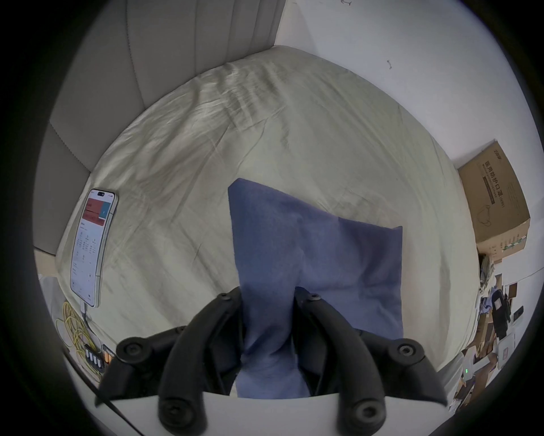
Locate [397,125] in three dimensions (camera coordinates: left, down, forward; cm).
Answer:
(-44.6, -32.9, 39.5)

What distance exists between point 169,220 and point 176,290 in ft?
0.260

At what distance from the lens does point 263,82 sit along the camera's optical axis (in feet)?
0.970

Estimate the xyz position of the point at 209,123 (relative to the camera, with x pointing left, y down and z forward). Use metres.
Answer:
(0.101, -0.155, 0.221)

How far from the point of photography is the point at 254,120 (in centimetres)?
23.9

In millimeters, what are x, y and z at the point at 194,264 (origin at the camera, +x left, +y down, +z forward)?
(83, 49, 155)

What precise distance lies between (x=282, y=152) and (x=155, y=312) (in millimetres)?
269

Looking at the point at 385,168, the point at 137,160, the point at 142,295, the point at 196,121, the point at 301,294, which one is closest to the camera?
the point at 301,294

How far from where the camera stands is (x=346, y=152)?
0.258 metres

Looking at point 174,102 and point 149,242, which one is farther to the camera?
point 174,102

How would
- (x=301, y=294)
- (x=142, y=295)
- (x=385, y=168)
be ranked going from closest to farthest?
(x=301, y=294) → (x=142, y=295) → (x=385, y=168)

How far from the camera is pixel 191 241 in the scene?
0.531ft

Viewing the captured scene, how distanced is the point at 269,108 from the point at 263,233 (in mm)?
262

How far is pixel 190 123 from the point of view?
0.704 ft

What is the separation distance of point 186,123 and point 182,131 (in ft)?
0.067

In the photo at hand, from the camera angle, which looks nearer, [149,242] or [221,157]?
[149,242]

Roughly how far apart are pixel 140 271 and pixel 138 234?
0.045 metres

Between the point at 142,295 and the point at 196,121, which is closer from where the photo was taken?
the point at 142,295

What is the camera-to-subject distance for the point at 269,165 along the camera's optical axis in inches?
8.39

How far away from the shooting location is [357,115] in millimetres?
327

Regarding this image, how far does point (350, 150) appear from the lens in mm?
264

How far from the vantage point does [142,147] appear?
184 millimetres

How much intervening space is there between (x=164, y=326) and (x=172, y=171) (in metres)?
0.192
